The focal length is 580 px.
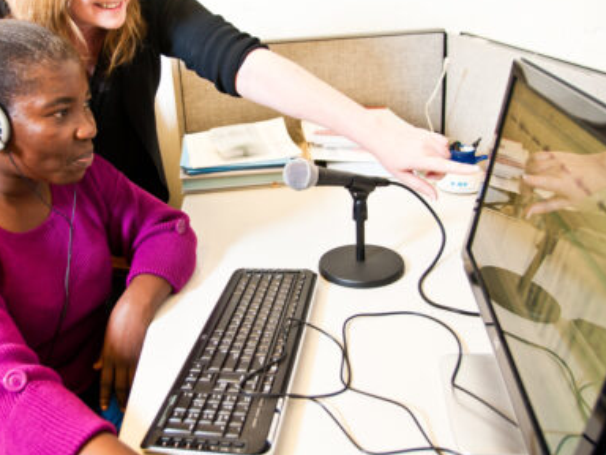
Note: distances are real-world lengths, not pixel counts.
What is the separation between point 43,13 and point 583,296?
1010 millimetres

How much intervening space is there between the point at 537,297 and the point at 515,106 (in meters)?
0.27

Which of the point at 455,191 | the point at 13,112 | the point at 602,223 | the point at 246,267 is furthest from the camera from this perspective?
the point at 455,191

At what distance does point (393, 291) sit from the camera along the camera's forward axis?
100 centimetres

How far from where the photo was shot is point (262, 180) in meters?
1.51

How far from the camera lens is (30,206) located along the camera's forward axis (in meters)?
0.92

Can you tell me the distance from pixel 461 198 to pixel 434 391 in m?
0.69

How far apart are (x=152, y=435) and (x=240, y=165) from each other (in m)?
0.90

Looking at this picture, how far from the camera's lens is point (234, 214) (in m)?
1.36

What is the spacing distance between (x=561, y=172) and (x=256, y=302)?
0.51 metres

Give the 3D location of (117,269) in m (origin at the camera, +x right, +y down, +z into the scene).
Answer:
(-0.41, 0.09, 1.23)

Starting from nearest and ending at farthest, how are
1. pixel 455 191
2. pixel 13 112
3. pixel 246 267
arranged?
pixel 13 112 < pixel 246 267 < pixel 455 191

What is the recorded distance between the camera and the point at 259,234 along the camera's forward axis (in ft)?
4.08

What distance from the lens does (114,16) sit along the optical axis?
3.61 ft

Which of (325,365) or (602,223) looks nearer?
(602,223)

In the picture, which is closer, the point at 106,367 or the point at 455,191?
the point at 106,367

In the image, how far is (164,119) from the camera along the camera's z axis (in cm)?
201

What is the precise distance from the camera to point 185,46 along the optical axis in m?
1.22

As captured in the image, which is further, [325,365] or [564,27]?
[564,27]

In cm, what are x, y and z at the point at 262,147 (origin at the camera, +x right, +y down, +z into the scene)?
(-11, -22, 157)

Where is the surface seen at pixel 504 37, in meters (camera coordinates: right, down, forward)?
(0.49, -0.47, 1.44)

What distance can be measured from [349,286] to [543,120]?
0.46 meters

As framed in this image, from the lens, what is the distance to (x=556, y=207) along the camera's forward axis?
0.59m
